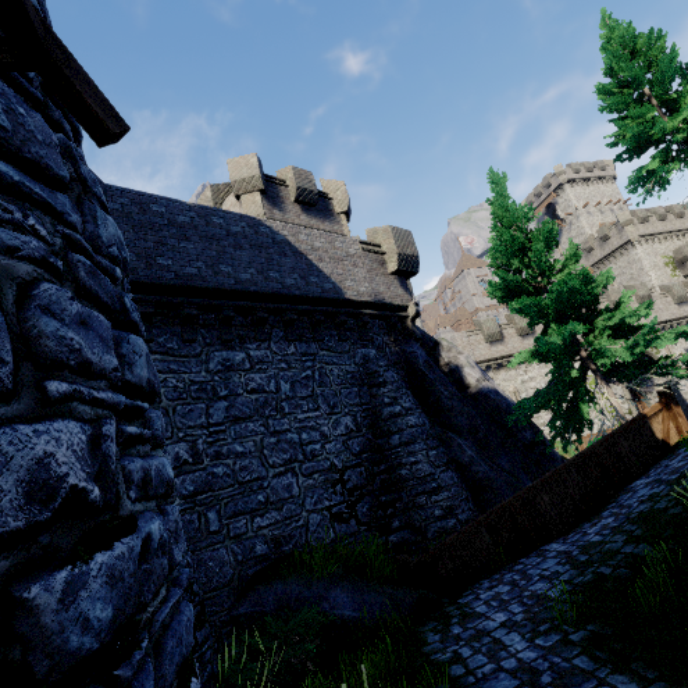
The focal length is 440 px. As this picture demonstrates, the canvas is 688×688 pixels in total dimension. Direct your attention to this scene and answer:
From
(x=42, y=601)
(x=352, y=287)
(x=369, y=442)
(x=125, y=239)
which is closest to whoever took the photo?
(x=42, y=601)

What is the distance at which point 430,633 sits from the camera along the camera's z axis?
7982mm

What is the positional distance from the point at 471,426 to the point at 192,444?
8.95 metres

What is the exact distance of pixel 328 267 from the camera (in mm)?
14463

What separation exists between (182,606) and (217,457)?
7.51m

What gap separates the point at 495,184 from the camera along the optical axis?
15321 millimetres

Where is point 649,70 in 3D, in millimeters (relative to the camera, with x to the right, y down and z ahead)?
(14520, -13027, 19547)

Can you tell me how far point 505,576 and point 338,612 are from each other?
11.5ft

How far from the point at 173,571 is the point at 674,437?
14.0 meters

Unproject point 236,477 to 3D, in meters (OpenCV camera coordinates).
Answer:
(-2.45, 3.03, 10.67)

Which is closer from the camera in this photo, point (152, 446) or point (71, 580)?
point (71, 580)

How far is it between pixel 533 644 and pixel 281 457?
6771 millimetres

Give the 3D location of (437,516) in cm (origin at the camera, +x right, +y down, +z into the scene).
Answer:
(258, 468, 1251)

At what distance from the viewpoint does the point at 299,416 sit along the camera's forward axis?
1235 centimetres

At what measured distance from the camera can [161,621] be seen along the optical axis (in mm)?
2660

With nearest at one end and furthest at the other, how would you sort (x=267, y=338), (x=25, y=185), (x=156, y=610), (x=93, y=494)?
(x=93, y=494) → (x=25, y=185) → (x=156, y=610) → (x=267, y=338)

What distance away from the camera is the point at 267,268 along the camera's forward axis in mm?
12780

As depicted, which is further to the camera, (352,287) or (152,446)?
(352,287)

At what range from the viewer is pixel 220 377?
11.3 m

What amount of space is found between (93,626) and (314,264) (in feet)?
41.9

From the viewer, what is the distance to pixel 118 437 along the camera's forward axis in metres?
2.62

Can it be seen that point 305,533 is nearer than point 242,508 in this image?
No

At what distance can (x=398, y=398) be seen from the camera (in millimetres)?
14143
